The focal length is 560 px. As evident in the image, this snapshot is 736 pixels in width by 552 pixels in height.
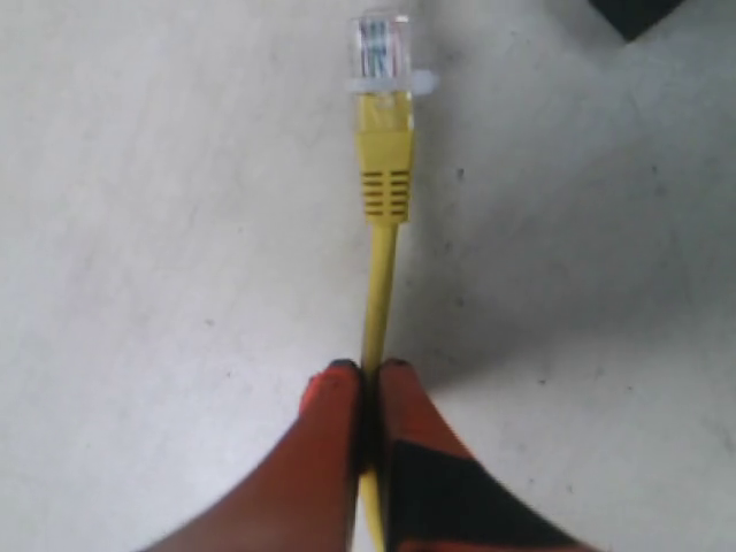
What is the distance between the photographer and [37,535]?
15.8 cm

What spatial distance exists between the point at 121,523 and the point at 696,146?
166mm

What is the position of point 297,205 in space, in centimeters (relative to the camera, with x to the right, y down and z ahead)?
(-1.6, -1.0, 13.1)

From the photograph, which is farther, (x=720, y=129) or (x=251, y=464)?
(x=251, y=464)

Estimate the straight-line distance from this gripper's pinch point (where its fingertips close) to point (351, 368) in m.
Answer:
0.015

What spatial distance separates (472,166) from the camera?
0.404 ft

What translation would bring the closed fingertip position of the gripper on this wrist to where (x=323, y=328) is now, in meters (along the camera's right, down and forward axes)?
(-0.012, -0.013, 0.015)

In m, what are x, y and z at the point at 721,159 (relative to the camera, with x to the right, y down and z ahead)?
(0.071, -0.018, 0.114)

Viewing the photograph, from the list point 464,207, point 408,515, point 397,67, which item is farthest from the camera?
point 464,207

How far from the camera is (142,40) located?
0.133 meters

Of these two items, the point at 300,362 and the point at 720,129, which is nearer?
the point at 720,129

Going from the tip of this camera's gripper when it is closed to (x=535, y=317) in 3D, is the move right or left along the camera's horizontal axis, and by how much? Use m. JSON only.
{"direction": "right", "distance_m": 0.036}

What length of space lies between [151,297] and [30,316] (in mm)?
35

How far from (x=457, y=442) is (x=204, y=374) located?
0.079 metres

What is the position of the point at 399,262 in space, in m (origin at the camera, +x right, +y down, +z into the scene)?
(0.008, 0.003, 0.129)

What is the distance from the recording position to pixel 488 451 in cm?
13.1

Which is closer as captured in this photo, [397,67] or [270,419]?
[397,67]

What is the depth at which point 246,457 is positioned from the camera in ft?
0.469

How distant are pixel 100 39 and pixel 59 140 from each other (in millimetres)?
27

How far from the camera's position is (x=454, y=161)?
123 millimetres

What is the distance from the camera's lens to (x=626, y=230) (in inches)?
4.69

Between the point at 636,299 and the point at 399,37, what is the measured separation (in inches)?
2.88

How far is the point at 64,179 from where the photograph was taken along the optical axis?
5.57 inches

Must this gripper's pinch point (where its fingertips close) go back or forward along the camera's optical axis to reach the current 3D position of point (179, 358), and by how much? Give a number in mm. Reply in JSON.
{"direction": "forward", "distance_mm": 23}

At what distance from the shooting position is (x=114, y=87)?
0.445 ft

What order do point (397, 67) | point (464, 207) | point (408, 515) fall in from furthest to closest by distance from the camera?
point (464, 207)
point (397, 67)
point (408, 515)

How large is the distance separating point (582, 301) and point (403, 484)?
6.8cm
